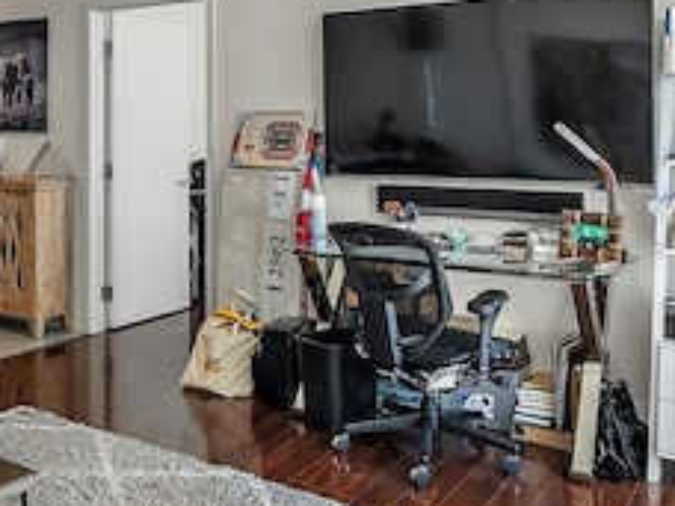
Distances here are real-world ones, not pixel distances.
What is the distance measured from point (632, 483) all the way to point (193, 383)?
1.86 metres

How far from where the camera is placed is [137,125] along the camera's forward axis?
556 centimetres

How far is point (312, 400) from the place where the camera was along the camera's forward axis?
3.91 m

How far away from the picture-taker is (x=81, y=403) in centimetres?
399

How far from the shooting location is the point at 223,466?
3.37 meters

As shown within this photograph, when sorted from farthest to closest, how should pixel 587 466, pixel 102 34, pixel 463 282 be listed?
pixel 102 34 > pixel 463 282 > pixel 587 466

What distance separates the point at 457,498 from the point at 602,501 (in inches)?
18.9

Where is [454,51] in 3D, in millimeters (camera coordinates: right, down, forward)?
(486, -896, 4131)

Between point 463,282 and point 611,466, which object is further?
point 463,282

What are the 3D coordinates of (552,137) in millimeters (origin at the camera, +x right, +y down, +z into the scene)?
(842, -490, 3982)

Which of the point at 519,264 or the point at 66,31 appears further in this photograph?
the point at 66,31

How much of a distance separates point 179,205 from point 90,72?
126cm

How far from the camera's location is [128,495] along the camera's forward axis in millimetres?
2994

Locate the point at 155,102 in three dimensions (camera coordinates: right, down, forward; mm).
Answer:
(-1184, -977, 5714)

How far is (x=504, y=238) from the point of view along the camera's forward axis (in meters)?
4.08

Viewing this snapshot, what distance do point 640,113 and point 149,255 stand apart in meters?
3.19

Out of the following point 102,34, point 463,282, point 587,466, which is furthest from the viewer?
point 102,34

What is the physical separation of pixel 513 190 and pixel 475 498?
1.41 m

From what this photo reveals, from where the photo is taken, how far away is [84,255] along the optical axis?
538 cm

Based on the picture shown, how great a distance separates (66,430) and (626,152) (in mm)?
2459

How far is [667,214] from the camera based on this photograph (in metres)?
3.66

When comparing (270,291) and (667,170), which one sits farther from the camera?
(270,291)

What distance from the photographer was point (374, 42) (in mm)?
4291
